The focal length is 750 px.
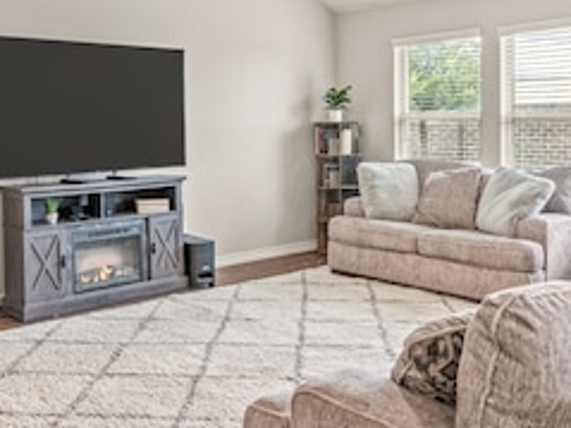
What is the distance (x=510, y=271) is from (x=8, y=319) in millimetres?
3331

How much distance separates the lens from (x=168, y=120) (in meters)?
5.86

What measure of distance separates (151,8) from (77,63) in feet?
3.21

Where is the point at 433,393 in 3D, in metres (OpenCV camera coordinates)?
(0.35, 0.42, 1.91)

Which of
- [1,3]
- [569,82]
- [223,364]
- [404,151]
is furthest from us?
[404,151]

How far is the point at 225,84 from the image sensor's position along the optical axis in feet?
21.4

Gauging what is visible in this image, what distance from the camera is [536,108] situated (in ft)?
20.7

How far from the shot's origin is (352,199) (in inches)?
258

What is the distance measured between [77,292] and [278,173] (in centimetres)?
254

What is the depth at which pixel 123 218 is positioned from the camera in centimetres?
535

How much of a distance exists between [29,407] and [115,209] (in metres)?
2.31

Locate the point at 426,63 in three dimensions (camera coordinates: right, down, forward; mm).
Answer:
(1301, -1420, 7027)

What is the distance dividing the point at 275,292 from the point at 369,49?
295cm

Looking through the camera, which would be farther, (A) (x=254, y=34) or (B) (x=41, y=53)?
(A) (x=254, y=34)

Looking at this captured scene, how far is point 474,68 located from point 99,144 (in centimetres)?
338

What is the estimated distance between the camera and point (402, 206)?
623 cm

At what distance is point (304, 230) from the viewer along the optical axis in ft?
24.3

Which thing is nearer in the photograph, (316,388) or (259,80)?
(316,388)

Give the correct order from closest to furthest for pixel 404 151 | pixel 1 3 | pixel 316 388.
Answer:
pixel 316 388, pixel 1 3, pixel 404 151

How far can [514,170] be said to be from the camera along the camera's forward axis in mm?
5824

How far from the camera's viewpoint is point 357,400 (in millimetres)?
1890

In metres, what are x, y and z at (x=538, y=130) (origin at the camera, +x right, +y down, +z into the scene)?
(2.07, -0.71, 6.34)

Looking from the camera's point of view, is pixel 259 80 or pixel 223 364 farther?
pixel 259 80
